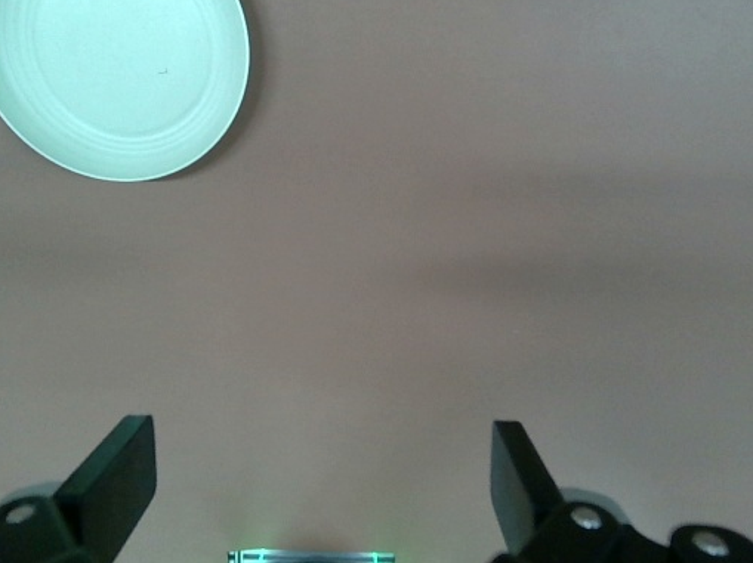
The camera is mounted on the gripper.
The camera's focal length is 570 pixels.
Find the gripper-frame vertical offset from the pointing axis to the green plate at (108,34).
up by 0.181 m
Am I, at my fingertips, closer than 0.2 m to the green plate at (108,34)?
no
